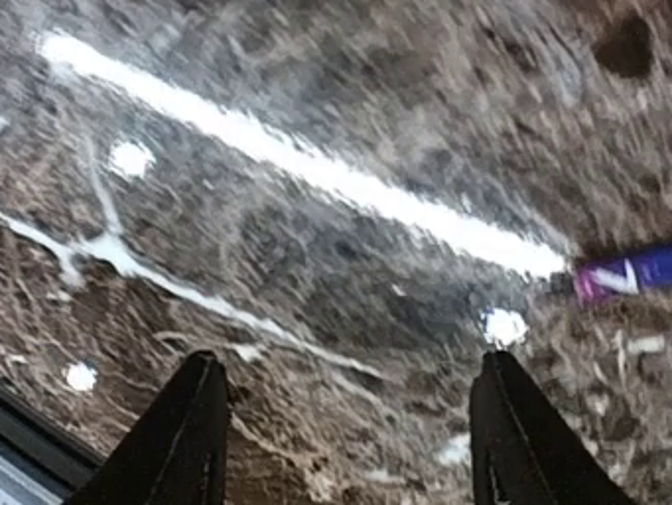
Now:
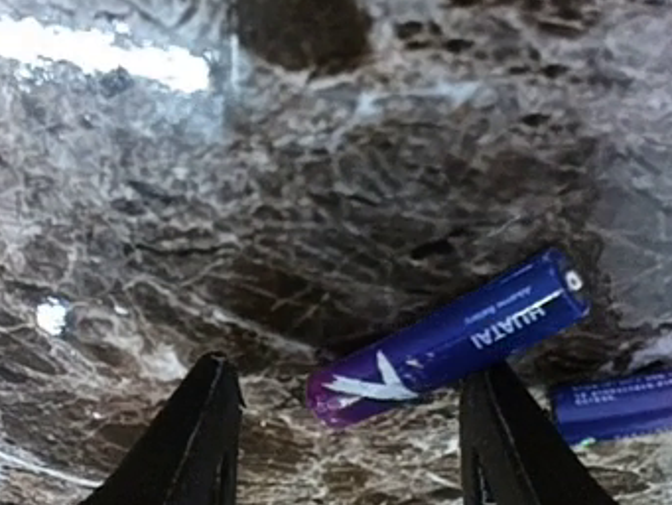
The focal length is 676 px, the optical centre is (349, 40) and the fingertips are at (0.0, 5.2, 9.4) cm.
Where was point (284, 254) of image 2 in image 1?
[579, 177]
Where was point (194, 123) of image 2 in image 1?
[563, 96]
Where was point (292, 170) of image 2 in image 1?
[600, 130]
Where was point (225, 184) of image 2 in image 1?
[566, 132]
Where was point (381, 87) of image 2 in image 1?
[648, 88]
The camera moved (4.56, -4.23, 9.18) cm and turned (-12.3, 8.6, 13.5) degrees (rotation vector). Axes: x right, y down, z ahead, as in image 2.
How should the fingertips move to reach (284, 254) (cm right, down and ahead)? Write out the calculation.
Same point in image 1: (579, 177)
Lens distortion: significant, but it mostly cancels in the depth
Corrected for the turn = (579, 177) rotated by (12.3, -8.6, -13.5) degrees = (476, -14)
Disparity in y = -14 - 254 = -268 px
Pixels from centre = -14 - 40 = -54 px
Depth = (focal length × move down - pixels from centre × move ahead) / disparity = (676 × (-4.23) - (-54) × 9.18) / (-268) = (-2859.48 - (-495.72)) / (-268) = -2363.76 / (-268) = 8.8 cm
Right of the camera = (x - centre x) × depth / focal length = (284 - 349) × 8.8 / 676 = -0.8 cm
Down from the camera = (y - centre y) × depth / focal length = (254 - 40) × 8.8 / 676 = 2.8 cm
From the fingertips = (right, down, depth) - fingertips = (-0.8, 2.8, 8.8) - (0.0, 5.2, 9.4) = (-0.8, -2.4, -0.6) cm
If I closed now, would that point be between the fingertips? no
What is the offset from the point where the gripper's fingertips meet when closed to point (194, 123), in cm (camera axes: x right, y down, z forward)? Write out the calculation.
Same point in image 1: (563, 96)
Lens distortion: small
Corrected for the turn = (563, 96) rotated by (12.3, -8.6, -13.5) degrees = (448, -87)
Disparity in x = 448 - 194 = 254 px
Pixels from centre = 448 - 349 = 99 px
Depth = (focal length × move right - pixels from centre × move ahead) / disparity = (676 × 4.56 - 99 × 9.18) / 254 = (3082.56 - 908.82) / 254 = 2173.74 / 254 = 8.6 cm
Right of the camera = (x - centre x) × depth / focal length = (194 - 349) × 8.6 / 676 = -2.0 cm
Down from the camera = (y - centre y) × depth / focal length = (123 - 40) × 8.6 / 676 = 1.1 cm
From the fingertips = (right, down, depth) - fingertips = (-2.0, 1.1, 8.6) - (0.0, 5.2, 9.4) = (-2.0, -4.1, -0.8) cm
If I closed now, would that point be between the fingertips? no
